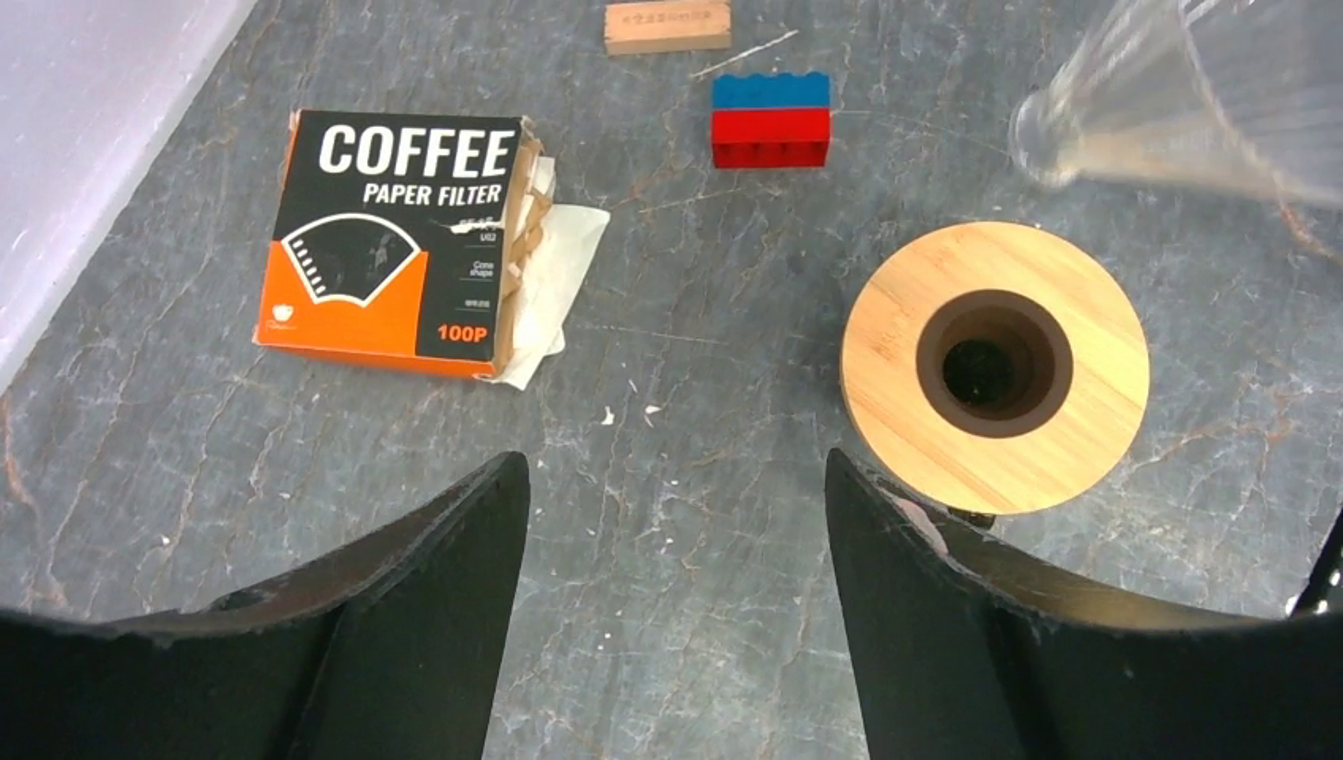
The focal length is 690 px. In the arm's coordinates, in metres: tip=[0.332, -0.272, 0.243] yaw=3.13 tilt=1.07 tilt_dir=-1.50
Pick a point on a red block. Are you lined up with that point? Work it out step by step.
Red block: at (776, 138)
Where the gripper would land if lowered straight down: (735, 492)
Error right in the picture: about 0.027 m
Error up in the picture: about 0.186 m
Picture right, in the arm's axes = (cos(yaw), sin(yaw)) = (cos(3.13), sin(3.13)) = (-1.000, 0.012)
Picture up, in the arm's axes = (-sin(yaw), cos(yaw)) = (-0.012, -1.000)
Move = error right * picture right + error up * picture up = 0.027 * (-1.000, 0.012) + 0.186 * (-0.012, -1.000) = (-0.029, -0.186) m
Target = tip + move = (0.332, -0.272) + (-0.029, -0.186) = (0.303, -0.458) m
Length of the move = sqrt((-0.029)^2 + (-0.186)^2) = 0.188 m
Lined up (within 0.02 m)? 0.188 >= 0.02, so no
